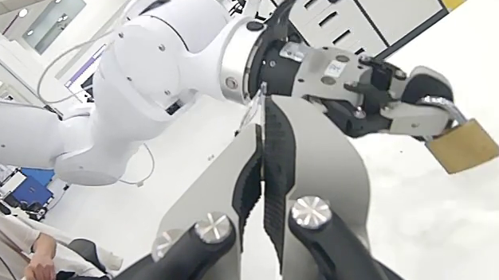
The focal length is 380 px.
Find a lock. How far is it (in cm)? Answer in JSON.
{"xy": [464, 147], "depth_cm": 33.0}
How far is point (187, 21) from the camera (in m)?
0.334
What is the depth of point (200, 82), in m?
0.329
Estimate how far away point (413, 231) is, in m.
0.346
